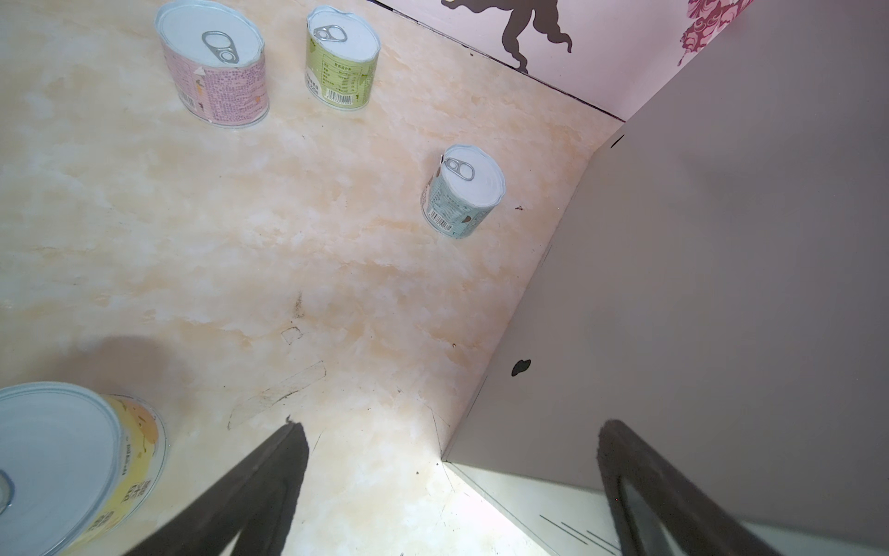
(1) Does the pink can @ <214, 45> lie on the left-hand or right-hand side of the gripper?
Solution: My answer: left.
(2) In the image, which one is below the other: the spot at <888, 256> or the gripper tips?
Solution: In the image, the gripper tips are below the spot at <888, 256>.
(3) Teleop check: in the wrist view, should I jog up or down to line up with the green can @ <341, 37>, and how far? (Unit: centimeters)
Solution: Target offset 14.0 cm up.
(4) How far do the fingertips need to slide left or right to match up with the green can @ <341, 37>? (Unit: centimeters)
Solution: 10.8 cm left or so.
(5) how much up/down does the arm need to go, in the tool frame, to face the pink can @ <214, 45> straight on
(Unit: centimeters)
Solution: Move 12.4 cm up.
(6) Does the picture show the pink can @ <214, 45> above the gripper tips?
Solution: Yes.
